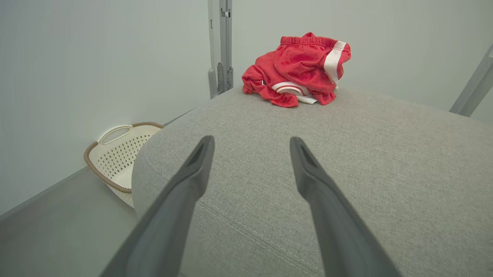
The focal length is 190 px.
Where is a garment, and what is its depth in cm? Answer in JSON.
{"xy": [295, 74], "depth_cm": 35.8}
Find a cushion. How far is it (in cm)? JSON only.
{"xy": [403, 152], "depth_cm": 27.0}
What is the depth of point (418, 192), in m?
0.219
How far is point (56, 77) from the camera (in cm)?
47.1
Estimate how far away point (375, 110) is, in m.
0.373
